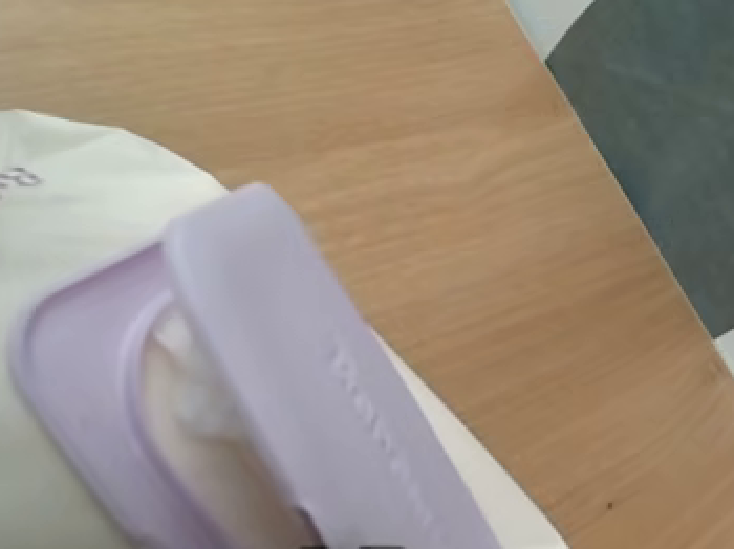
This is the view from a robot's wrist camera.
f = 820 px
The depth of the spot at pixel (x=22, y=428) is 13.2 cm.
Of the spot at pixel (x=70, y=38) and the spot at pixel (x=596, y=292), the one nearer the lens is the spot at pixel (x=70, y=38).
The vector from the spot at pixel (x=596, y=292) to the spot at pixel (x=70, y=38) has a length of 20.9 cm.
